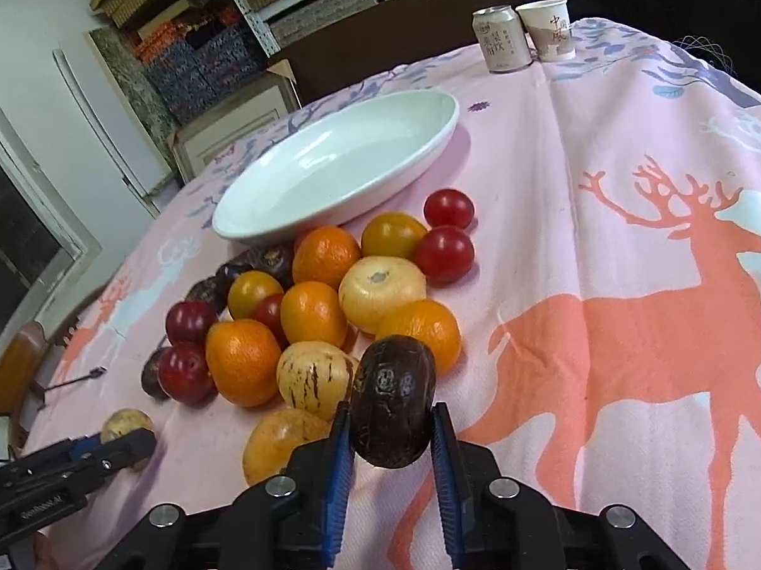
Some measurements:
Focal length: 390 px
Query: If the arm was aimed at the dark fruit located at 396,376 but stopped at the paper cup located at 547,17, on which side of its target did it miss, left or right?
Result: right
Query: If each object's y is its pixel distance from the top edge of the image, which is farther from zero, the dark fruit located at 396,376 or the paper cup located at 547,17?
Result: the dark fruit
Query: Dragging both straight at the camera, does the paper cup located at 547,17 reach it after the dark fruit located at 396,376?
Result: yes
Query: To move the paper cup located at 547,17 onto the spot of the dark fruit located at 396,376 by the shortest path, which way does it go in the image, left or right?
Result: left
